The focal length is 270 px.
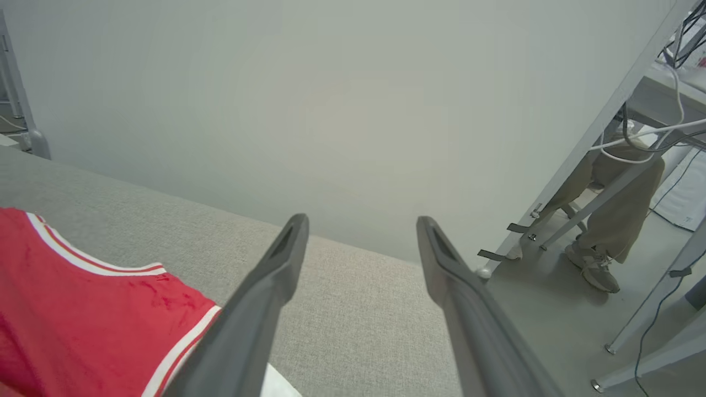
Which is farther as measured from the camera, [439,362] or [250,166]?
[250,166]

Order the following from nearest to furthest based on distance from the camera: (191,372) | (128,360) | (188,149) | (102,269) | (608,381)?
1. (191,372)
2. (128,360)
3. (102,269)
4. (188,149)
5. (608,381)

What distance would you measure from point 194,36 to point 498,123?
578 millimetres

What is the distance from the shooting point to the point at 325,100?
1.683 ft

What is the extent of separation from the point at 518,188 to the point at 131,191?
69.1 centimetres

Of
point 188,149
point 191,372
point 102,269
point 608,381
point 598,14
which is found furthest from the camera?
point 608,381

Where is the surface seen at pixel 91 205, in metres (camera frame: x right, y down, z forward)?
(-0.336, 0.012, 0.339)

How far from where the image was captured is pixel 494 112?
1.603ft

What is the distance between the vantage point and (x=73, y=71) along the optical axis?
542 millimetres

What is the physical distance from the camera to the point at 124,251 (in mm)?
294

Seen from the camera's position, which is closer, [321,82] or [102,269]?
[102,269]

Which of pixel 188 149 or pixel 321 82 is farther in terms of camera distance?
pixel 188 149

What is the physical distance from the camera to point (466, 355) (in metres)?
0.06

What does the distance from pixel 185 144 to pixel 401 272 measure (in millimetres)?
534

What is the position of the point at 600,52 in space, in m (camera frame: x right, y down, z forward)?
(0.404, -0.235, 0.421)

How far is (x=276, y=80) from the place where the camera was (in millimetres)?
505

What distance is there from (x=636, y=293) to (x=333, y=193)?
5.609ft

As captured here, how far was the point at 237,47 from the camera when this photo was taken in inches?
19.00

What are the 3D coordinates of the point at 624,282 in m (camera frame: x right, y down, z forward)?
(1.426, 0.448, 1.357)

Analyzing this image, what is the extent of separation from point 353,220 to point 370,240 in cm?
7.1

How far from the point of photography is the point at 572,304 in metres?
1.14

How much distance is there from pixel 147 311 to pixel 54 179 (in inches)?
11.41

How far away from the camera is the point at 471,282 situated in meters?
0.07
